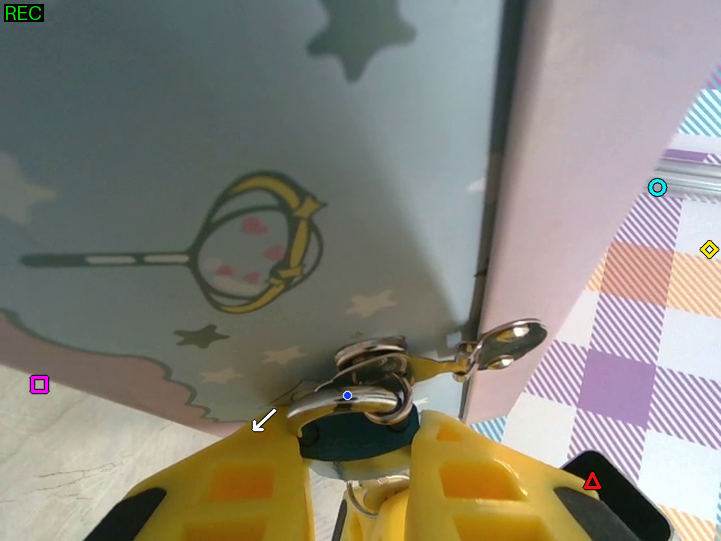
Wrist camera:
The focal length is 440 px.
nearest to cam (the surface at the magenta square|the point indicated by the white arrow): The point indicated by the white arrow.
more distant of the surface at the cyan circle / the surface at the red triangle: The surface at the cyan circle.
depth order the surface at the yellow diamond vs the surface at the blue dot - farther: The surface at the yellow diamond.
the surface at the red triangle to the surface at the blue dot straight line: 15.9 cm.
